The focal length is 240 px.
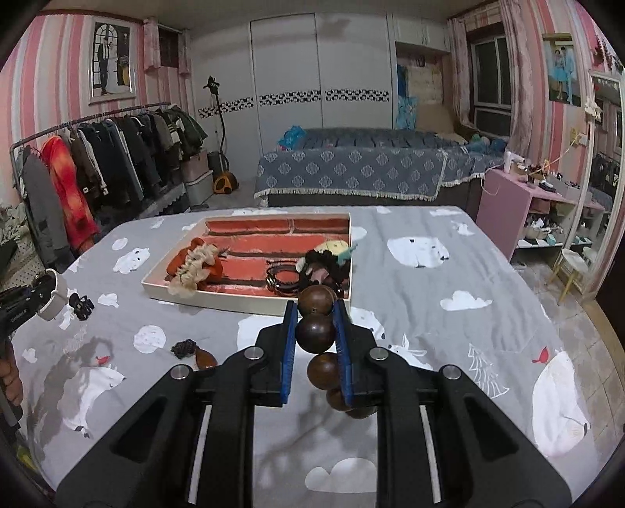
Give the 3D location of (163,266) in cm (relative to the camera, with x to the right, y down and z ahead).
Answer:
(-27.0, 3.3, 37.8)

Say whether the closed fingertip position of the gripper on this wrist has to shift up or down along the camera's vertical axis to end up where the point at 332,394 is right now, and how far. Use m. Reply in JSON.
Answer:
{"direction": "down", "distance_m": 0.033}

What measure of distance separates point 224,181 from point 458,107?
344.4 centimetres

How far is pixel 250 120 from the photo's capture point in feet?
10.167

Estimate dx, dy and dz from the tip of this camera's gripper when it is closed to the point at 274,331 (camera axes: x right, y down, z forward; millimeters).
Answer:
(-16, -4, -39)

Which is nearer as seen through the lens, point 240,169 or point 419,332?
point 419,332

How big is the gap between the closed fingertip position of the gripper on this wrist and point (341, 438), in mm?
137

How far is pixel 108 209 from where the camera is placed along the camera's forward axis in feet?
5.032

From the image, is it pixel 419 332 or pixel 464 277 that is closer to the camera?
pixel 419 332

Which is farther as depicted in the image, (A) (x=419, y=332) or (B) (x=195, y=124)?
(B) (x=195, y=124)

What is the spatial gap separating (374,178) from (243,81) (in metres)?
2.713

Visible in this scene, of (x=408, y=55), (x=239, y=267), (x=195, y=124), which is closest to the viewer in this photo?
(x=239, y=267)

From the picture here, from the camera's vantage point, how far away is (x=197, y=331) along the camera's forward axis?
0.929ft

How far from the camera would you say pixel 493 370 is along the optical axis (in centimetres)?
18.5

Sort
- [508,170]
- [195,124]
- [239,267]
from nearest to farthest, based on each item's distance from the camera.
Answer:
[239,267]
[508,170]
[195,124]

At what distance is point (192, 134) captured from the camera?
218.8cm

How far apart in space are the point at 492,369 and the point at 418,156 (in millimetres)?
1524

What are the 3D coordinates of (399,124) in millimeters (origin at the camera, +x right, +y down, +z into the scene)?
(1266, -1799, 2990)

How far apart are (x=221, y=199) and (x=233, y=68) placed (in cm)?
199.2

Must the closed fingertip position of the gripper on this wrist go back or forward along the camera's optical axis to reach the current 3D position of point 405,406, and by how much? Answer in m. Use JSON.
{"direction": "back", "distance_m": 0.081}

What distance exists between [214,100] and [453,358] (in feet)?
12.856

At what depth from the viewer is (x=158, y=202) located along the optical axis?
1.980 metres

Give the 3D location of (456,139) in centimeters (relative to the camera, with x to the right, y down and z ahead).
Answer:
(188.2, -142.3, 249.2)

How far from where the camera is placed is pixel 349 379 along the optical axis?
0.065 meters

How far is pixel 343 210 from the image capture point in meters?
0.566

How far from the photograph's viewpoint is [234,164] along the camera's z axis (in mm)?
3434

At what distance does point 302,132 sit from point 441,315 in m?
2.959
